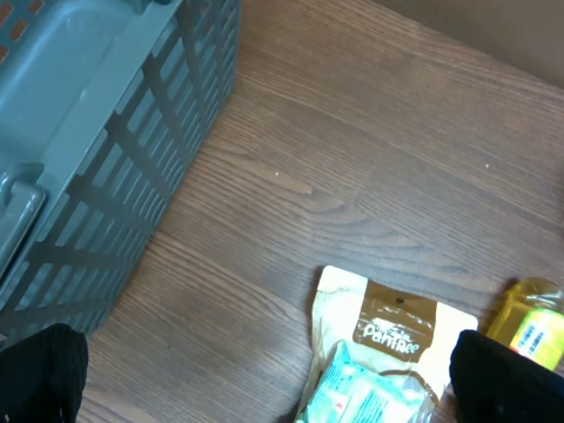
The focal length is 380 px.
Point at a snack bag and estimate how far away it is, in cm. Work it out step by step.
Position in the image: (387, 330)
Opposite edges: (312, 343), (445, 388)
Apparent size = sqrt((445 - 312)**2 + (388 - 343)**2) = 140 px
Physical size ~ 12.7 cm
Distance = focal length * physical size / apparent size = 380 * 12.7 / 140 = 34.5 cm
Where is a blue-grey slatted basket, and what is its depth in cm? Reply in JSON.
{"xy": [58, 94], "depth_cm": 42.0}
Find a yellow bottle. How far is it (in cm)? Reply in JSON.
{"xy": [541, 316], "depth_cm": 35.9}
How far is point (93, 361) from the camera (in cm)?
38.4
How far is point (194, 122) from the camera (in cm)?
31.9
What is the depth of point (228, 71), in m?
0.348
